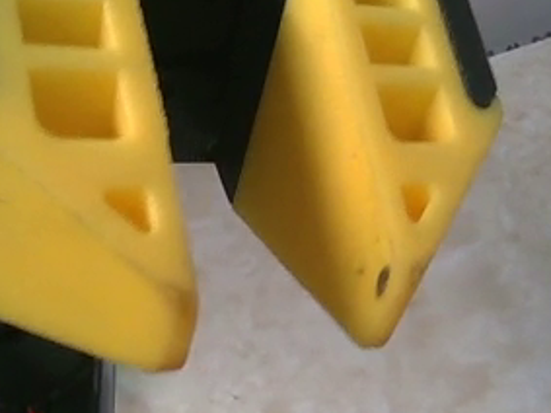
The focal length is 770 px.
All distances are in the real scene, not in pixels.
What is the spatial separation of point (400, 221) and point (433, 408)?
0.33 meters

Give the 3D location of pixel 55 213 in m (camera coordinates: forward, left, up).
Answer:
(0.083, 0.024, -0.001)

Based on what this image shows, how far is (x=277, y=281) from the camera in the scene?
0.52 m

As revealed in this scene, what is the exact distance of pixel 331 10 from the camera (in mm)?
113

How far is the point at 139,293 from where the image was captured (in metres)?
0.08

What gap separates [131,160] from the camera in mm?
88

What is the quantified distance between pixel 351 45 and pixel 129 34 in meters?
0.03

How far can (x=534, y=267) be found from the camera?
0.46 m

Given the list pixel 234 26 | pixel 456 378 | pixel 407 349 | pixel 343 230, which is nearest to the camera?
pixel 343 230

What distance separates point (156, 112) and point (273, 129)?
43 mm

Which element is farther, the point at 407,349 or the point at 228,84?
the point at 407,349

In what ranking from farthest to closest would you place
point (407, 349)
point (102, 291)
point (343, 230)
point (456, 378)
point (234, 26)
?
point (407, 349), point (456, 378), point (234, 26), point (343, 230), point (102, 291)

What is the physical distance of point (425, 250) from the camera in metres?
0.10

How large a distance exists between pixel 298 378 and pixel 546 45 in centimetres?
40.6

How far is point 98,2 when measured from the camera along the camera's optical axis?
3.85 inches

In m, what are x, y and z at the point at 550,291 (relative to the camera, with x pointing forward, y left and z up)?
(0.445, -0.160, -0.050)

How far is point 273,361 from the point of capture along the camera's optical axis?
1.505ft

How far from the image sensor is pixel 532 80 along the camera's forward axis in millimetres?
640

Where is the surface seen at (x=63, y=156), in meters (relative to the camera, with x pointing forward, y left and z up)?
(0.085, 0.023, 0.005)

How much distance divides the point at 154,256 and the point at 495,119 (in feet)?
0.19

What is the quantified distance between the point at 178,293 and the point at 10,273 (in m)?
0.02

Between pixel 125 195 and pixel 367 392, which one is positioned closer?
pixel 125 195

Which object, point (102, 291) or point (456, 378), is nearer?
point (102, 291)
